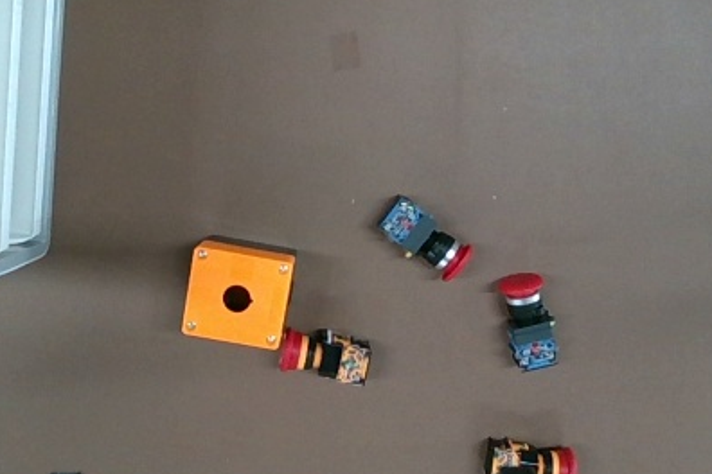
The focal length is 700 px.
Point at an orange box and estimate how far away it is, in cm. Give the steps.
Pixel: (240, 284)
Edges: (188, 283), (287, 301)
Size in pixels = sqrt((287 - 188)^2 + (301 - 283)^2) = 101 px
True size: about 7.8 cm
Depth = focal length * true size / size in pixels = 700 * 7.8 / 101 = 54.1 cm
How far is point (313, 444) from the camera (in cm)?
62.2
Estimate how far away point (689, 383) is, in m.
0.618
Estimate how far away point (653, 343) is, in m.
0.612
